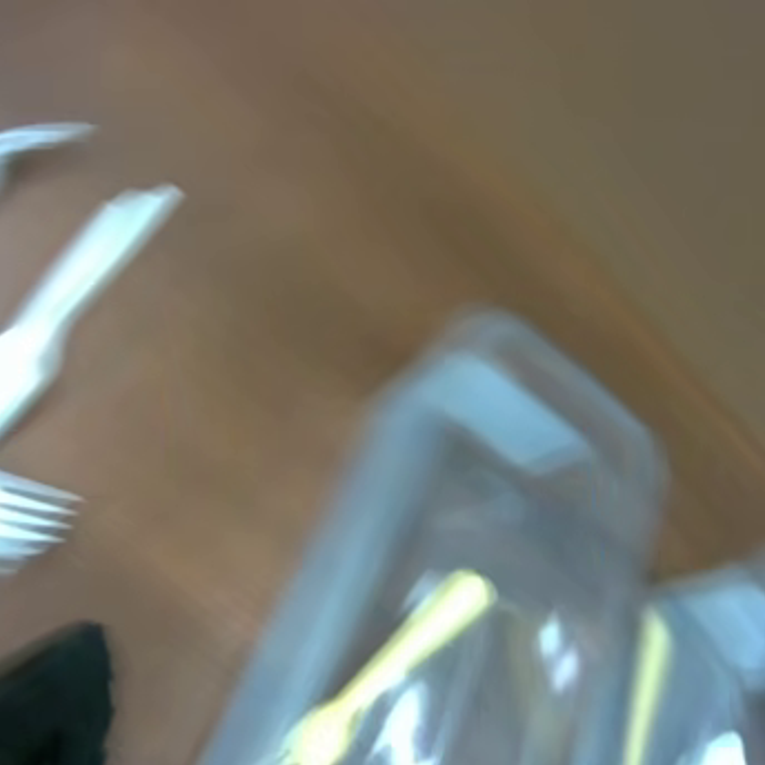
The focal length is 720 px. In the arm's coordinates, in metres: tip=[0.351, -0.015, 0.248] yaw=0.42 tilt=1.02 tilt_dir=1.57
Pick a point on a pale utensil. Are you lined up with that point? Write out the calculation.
Pale utensil: at (461, 599)
Going straight down, the gripper lands at: (87, 710)
Offset right in the picture ≈ 0.187 m
Offset up in the picture ≈ 0.065 m
Picture right, in the arm's axes = (cos(yaw), sin(yaw)) = (cos(0.42), sin(0.42)) = (0.913, 0.408)
Picture up, in the arm's axes = (-sin(yaw), cos(yaw)) = (-0.408, 0.913)
Move = offset right * picture right + offset up * picture up = 0.187 * (0.913, 0.408) + 0.065 * (-0.408, 0.913) = (0.144, 0.136) m
Goal = tip + move = (0.351, -0.015) + (0.144, 0.136) = (0.495, 0.121) m
Distance to move = sqrt(0.144^2 + 0.136^2) = 0.198 m
Lined up (within 0.02 m)? 0.198 >= 0.02, so no
